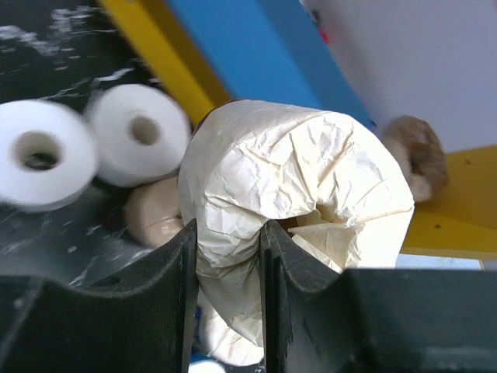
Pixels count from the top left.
With respect to the cream-wrapped roll at column 282, row 161, the white roll at column 142, row 128 is positioned to the left in the frame.
the cream-wrapped roll at column 282, row 161 is the destination; in depth from the camera, the white roll at column 142, row 128 goes closer
